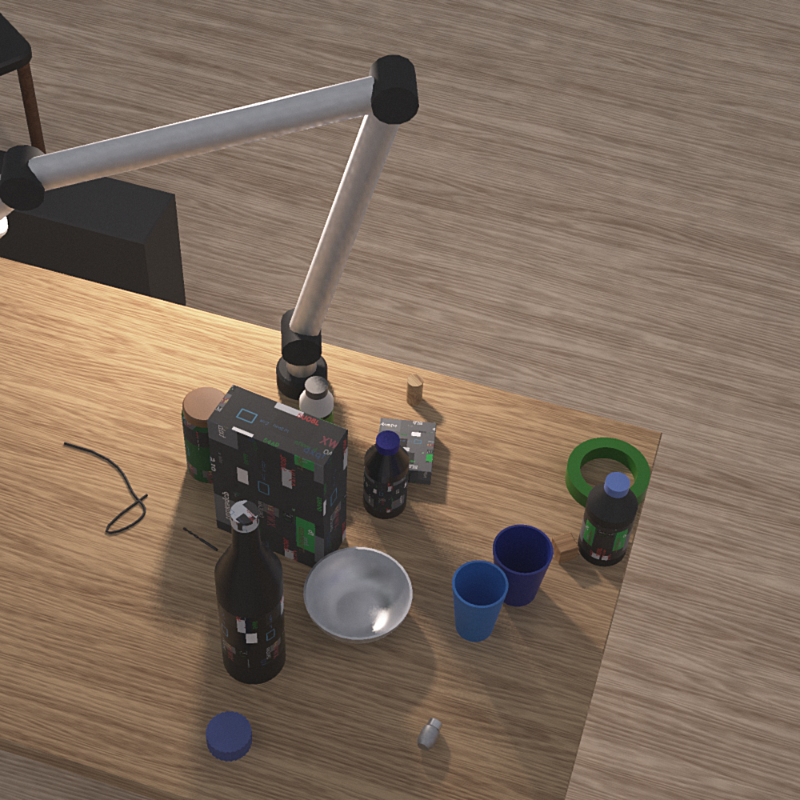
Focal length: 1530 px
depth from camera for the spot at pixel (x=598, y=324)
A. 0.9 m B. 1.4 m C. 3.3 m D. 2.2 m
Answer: C
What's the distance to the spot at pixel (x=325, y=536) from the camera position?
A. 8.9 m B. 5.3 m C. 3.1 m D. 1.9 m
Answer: D
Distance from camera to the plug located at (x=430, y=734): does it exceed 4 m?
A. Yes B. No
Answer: B
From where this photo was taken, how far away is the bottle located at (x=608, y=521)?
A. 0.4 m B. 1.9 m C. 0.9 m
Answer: B
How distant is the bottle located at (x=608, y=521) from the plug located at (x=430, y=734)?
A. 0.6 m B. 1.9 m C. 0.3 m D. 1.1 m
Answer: C
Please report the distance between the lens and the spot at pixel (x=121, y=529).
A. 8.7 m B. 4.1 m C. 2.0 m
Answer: C
